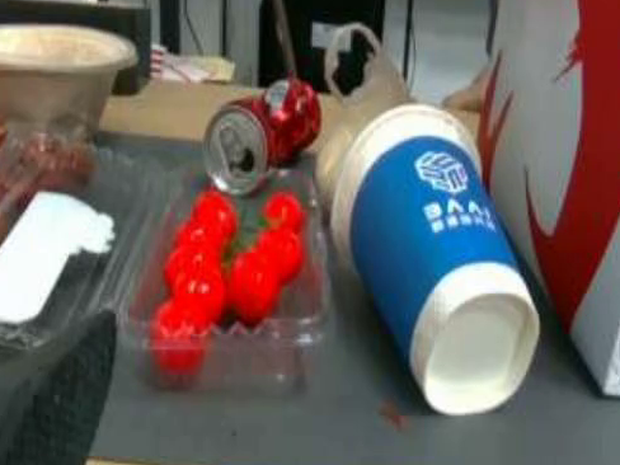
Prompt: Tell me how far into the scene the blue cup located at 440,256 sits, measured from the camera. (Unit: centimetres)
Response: 28

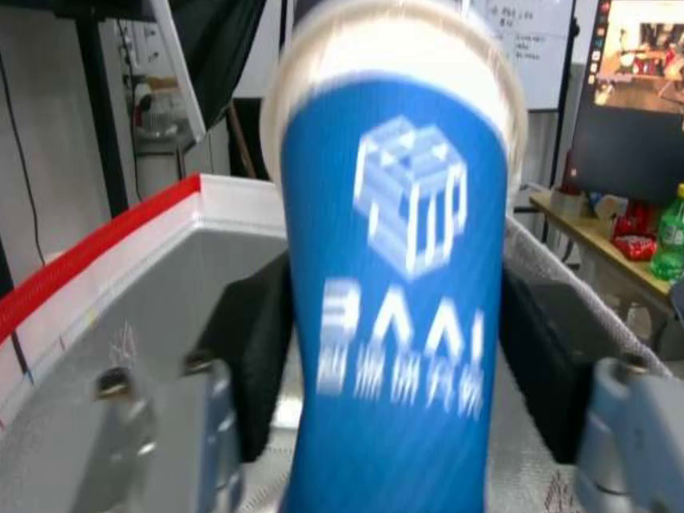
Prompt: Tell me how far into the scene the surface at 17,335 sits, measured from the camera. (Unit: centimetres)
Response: 16

